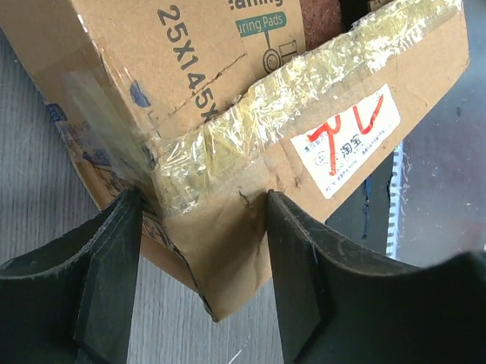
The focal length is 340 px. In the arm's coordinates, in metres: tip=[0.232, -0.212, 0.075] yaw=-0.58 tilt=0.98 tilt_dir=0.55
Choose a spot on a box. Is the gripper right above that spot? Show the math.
Box: at (92, 23)
Going straight down, the gripper lands at: (204, 199)
Offset right in the picture ~ -0.054 m
Offset up in the picture ~ 0.058 m
Picture right, in the arm's axes = (cos(yaw), sin(yaw)) = (cos(-0.58), sin(-0.58)) = (0.836, -0.548)
Picture up, in the arm's axes = (-sin(yaw), cos(yaw)) = (0.548, 0.836)
Move = offset right * picture right + offset up * picture up = -0.054 * (0.836, -0.548) + 0.058 * (0.548, 0.836) = (-0.013, 0.078) m
Goal = tip + move = (0.232, -0.212) + (-0.013, 0.078) = (0.219, -0.134) m
Length of the move = sqrt((-0.013)**2 + 0.078**2) = 0.079 m
Lined up (within 0.02 m)? 0.079 >= 0.02, so no
